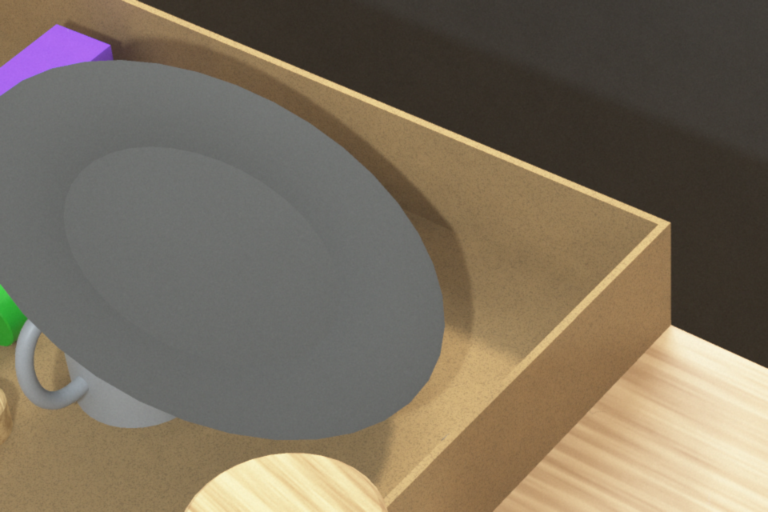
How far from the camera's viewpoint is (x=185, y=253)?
1.20 m

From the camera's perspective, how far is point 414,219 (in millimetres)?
1369

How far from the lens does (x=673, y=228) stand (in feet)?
5.75

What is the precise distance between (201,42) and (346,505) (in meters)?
0.68

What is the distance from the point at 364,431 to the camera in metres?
1.24

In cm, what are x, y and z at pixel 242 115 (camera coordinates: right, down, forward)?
(-7.9, -7.8, 128.9)

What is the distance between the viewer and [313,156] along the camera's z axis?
4.237 feet

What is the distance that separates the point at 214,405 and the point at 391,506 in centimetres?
9.9

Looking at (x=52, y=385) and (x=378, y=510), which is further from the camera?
(x=52, y=385)

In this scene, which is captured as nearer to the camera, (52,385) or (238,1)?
(52,385)

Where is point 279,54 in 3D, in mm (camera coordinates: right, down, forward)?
(-88, -170, 1951)

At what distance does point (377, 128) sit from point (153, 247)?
0.21 m

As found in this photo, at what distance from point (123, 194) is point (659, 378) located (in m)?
0.31

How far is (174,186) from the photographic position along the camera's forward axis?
1234 mm

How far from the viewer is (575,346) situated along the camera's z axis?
120.1 cm

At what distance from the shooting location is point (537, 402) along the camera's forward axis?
3.900 ft
